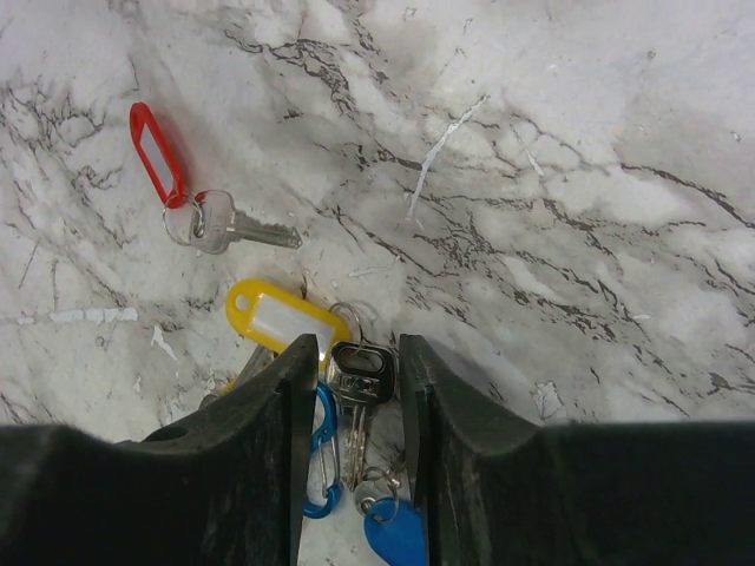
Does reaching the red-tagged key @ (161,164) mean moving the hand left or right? left
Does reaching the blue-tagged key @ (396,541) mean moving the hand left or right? right
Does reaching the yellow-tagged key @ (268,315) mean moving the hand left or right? left
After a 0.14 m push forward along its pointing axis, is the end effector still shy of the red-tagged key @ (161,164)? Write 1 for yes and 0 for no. 0
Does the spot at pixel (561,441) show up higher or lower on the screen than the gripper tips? lower
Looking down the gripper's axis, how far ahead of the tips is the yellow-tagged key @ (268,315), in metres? 0.017
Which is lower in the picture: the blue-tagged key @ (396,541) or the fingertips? the blue-tagged key @ (396,541)
